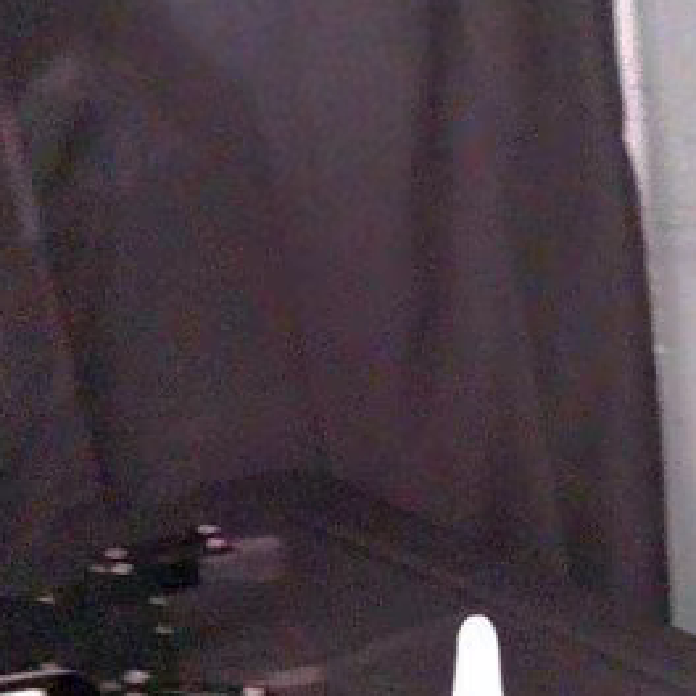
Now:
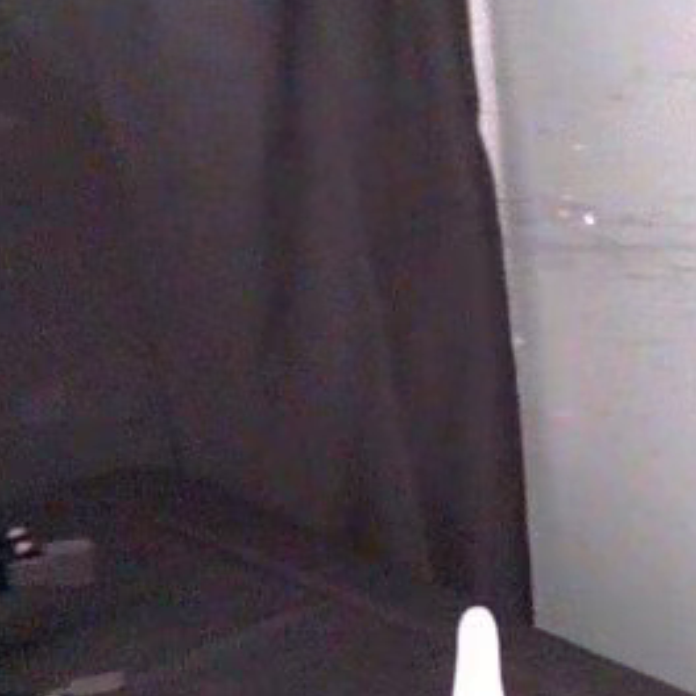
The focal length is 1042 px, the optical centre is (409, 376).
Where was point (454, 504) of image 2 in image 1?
[594, 511]
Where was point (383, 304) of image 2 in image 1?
[526, 310]
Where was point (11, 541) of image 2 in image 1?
[203, 537]
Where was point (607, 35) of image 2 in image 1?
out of view
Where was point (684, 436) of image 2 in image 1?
out of view
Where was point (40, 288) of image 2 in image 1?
[197, 294]
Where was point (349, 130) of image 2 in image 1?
[495, 138]
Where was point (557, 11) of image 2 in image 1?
out of view
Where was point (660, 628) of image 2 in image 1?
out of view
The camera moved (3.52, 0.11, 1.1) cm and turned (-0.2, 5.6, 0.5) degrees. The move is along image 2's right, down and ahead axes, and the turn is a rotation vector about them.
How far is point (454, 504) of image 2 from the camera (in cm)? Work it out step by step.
Same point in image 1: (594, 511)
Lens distortion: small
With the camera's turn undone = (594, 511) rotated by (0.2, -5.6, -0.5) degrees = (491, 504)
Parallax in x = 491 - 454 = 37 px
Pixels from centre = 491 - 409 = 82 px
Depth = (focal length × move right - pixels from centre × move ahead) / parallax = (1042 × 3.52 - 82 × 1.1) / 37 = (3667.84 - 90.2) / 37 = 3577.64 / 37 = 96.7 cm
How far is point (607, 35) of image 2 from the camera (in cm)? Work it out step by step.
Same point in image 1: out of view, so can't triangulate
Depth by eye ≈ 80.7 cm
